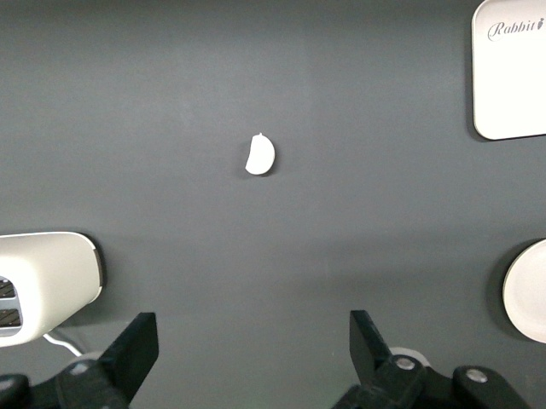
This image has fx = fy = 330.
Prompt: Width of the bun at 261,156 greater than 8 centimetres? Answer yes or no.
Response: No

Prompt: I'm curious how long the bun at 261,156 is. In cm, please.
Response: 6.5 centimetres

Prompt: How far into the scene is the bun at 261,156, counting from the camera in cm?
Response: 54.7 centimetres

